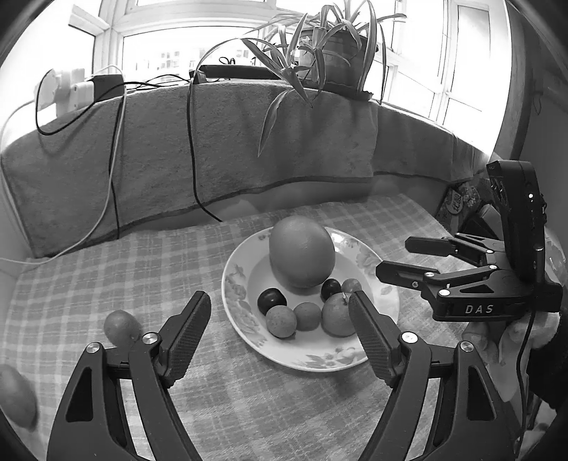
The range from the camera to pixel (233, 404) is 0.135 meters.
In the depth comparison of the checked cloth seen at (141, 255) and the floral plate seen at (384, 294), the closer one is the floral plate.
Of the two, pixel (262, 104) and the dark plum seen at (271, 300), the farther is pixel (262, 104).
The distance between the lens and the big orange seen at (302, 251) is 0.200 meters.
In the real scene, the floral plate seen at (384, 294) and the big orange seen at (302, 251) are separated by 0.102 meters, point to point.
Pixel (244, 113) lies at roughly 0.251 meters from the camera.
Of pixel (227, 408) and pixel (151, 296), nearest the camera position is pixel (227, 408).
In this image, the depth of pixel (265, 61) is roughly 0.164 meters.
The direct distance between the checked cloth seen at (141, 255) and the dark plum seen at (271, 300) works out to 0.180 meters.
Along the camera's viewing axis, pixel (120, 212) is 0.254 meters out.
